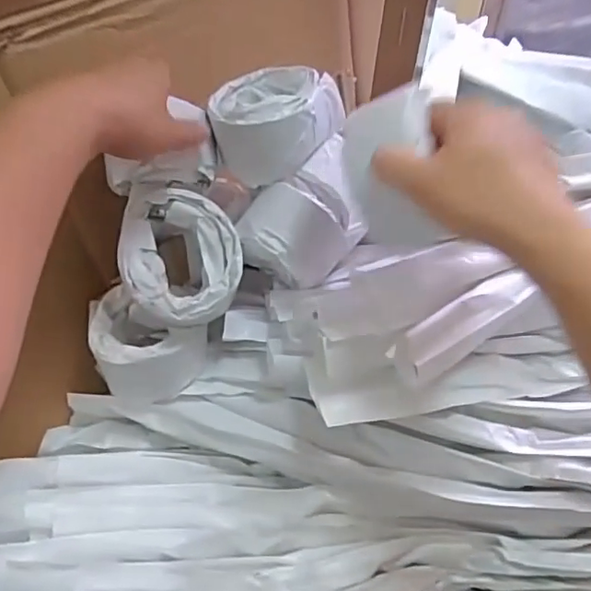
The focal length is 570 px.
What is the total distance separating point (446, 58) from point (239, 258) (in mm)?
729

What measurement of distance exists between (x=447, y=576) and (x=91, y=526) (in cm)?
25.5

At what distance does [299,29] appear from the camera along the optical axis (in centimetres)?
55.3

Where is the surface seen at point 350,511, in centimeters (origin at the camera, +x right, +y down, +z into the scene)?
(3.9, 15.4, 40.6)

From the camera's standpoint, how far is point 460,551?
39.4 centimetres

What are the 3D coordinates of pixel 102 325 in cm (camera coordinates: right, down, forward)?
(-15.3, 2.4, 45.2)

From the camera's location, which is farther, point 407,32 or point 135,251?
point 407,32

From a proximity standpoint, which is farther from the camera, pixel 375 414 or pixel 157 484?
pixel 157 484

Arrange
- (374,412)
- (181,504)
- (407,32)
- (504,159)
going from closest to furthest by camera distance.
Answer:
(504,159), (374,412), (181,504), (407,32)

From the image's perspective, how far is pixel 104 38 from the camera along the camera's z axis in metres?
0.433

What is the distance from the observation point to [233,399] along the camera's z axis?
0.441 metres

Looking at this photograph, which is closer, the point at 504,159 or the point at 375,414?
the point at 504,159

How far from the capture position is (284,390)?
1.412ft

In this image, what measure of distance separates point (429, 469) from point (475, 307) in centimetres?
12.2

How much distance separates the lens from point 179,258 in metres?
0.471

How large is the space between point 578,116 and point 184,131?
634mm

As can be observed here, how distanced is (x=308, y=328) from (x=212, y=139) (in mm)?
166

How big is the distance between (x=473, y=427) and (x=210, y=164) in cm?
27.3

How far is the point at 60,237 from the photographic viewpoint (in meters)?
0.466

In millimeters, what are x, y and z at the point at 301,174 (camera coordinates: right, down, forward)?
(5, -96, 452)

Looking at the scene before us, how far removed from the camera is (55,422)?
1.572 ft

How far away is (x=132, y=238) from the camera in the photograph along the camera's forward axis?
415mm

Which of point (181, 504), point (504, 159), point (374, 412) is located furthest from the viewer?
point (181, 504)
